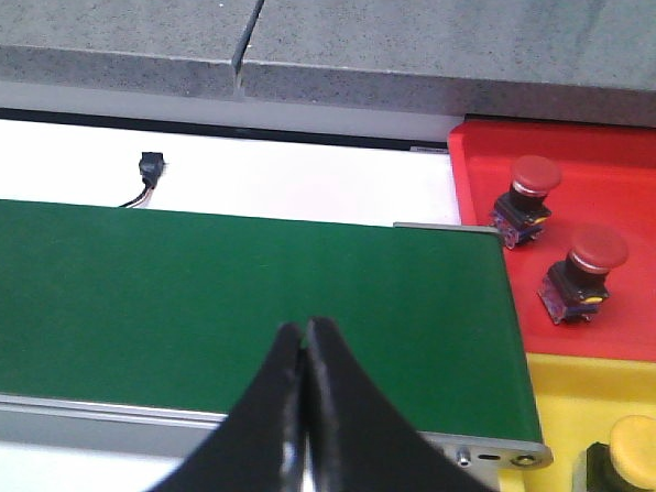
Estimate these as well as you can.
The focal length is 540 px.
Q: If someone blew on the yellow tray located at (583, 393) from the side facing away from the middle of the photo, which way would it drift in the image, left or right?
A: Left
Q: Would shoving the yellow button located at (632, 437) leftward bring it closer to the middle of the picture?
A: Yes
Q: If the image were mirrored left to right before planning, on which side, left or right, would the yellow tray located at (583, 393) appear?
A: Left
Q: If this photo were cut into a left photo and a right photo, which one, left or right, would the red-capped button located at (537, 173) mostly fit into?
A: Right
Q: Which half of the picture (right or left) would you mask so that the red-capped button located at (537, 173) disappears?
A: Right
